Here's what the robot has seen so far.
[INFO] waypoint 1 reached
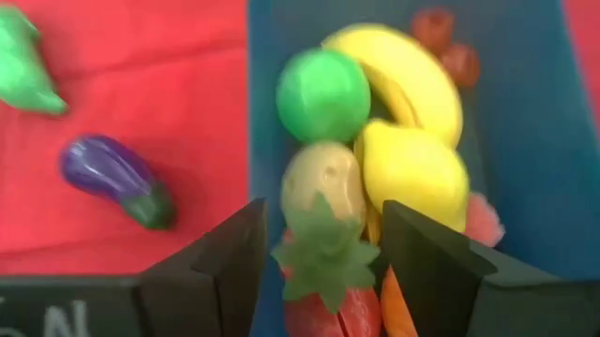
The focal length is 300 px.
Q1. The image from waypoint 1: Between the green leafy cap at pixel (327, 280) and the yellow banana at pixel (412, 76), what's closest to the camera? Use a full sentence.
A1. The green leafy cap at pixel (327, 280) and the yellow banana at pixel (412, 76) differ in depth, and the closer of them is the green leafy cap.

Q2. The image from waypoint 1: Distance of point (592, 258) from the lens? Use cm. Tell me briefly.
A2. The distance from the camera to point (592, 258) is 10.6 centimeters.

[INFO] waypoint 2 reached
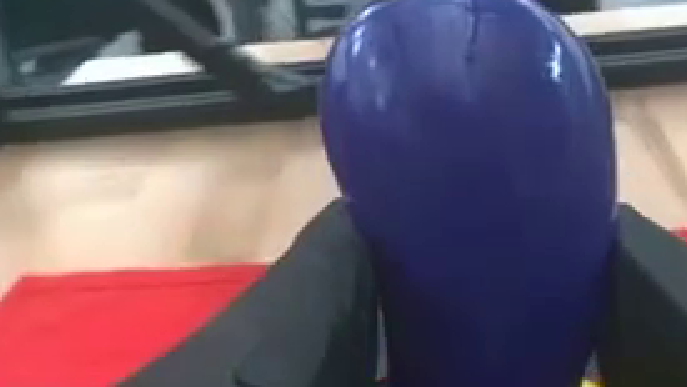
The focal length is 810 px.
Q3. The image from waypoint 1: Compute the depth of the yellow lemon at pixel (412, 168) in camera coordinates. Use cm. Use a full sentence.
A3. The yellow lemon at pixel (412, 168) appears at a camera distance of 13.2 centimeters.

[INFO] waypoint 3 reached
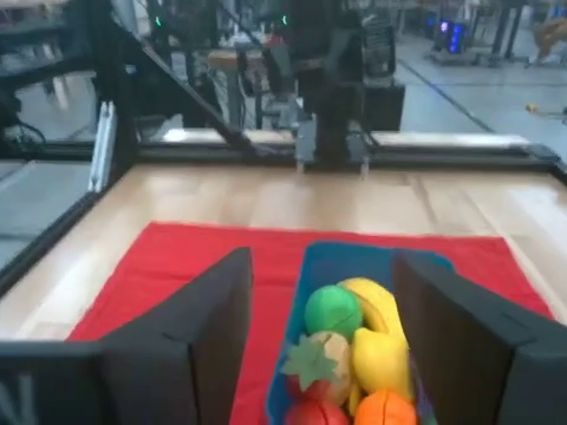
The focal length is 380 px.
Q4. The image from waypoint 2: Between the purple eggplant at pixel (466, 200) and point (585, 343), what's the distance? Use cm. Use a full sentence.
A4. The distance from the purple eggplant at pixel (466, 200) to point (585, 343) is 2.3 centimeters.

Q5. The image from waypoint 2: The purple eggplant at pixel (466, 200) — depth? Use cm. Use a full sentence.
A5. The purple eggplant at pixel (466, 200) appears at a camera distance of 8.9 centimeters.

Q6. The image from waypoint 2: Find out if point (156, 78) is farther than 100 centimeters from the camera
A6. No.

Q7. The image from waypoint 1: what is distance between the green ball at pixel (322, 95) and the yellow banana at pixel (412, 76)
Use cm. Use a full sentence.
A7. The yellow banana at pixel (412, 76) lies at a distance from the green ball at pixel (322, 95) of about 4.8 centimeters.

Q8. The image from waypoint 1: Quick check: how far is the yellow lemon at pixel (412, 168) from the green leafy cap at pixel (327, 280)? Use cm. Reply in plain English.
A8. Straight-line distance, the yellow lemon at pixel (412, 168) to the green leafy cap at pixel (327, 280): 6.0 centimeters.

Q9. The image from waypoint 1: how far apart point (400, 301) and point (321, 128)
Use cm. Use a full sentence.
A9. Measured point to point, point (400, 301) and point (321, 128) are 8.4 centimeters apart.

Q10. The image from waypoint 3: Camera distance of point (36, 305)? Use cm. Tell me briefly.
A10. The camera is separated from point (36, 305) by 37.9 centimeters.

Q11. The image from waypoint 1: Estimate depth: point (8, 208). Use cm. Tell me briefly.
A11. From the lens, point (8, 208) is about 20.0 centimeters away.

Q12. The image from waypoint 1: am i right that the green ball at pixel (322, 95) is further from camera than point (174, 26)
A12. No.

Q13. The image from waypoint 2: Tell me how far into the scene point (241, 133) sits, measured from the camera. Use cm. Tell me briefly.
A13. Point (241, 133) appears at a camera distance of 60.4 centimeters.

